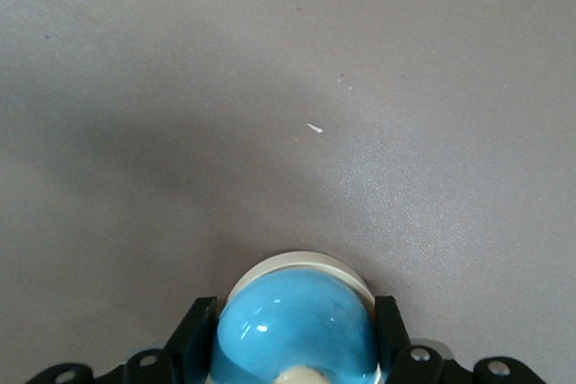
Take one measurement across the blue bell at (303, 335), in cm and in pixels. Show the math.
True span ≈ 5.3 cm
Edge pixels: (215, 335), (375, 335)
Span in the image = 375 - 215 = 160 px
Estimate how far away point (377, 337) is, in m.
0.140
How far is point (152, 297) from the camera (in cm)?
15.4
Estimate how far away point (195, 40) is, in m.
0.154
